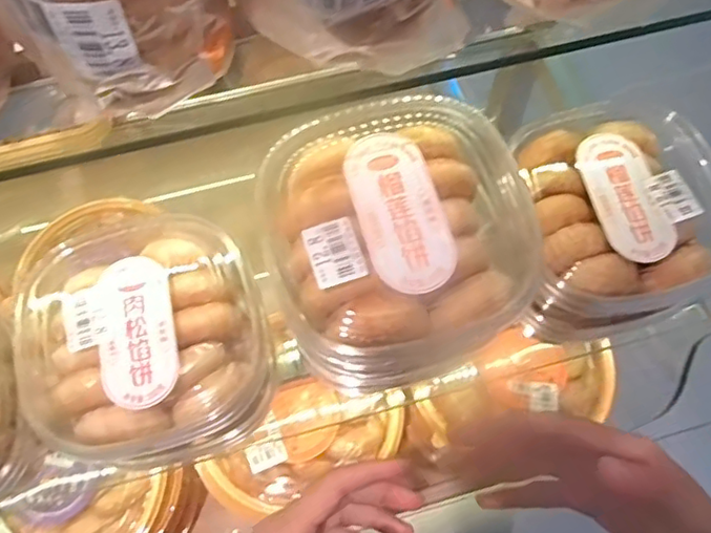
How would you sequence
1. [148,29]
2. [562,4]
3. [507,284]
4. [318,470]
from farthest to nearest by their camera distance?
1. [318,470]
2. [507,284]
3. [562,4]
4. [148,29]

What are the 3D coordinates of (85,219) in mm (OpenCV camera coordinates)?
(-356, -62, 833)

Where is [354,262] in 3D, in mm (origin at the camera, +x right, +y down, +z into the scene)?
(-1, -2, 373)

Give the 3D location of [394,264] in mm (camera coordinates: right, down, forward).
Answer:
(23, -1, 373)

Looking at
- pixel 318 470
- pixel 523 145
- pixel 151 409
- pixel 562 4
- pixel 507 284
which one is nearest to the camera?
pixel 562 4

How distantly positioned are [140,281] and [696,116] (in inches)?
70.46

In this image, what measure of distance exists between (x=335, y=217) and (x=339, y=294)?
47mm

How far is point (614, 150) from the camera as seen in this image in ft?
1.586

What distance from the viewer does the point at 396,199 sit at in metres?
0.386

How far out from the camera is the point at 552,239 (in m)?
0.463

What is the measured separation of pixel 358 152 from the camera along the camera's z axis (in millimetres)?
398

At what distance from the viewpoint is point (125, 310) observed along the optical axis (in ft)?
1.436

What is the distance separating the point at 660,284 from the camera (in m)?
0.472

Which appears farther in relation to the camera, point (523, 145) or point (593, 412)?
point (593, 412)

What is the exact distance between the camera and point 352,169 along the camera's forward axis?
0.393m

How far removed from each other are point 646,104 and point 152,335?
1.727m

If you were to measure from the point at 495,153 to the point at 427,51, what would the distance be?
11.6cm

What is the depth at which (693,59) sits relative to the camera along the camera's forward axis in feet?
5.426

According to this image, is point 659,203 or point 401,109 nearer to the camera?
point 401,109

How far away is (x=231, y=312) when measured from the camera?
458mm

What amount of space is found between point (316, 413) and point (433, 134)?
1.288 ft

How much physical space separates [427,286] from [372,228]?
49mm

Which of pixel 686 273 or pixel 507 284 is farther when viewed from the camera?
pixel 686 273
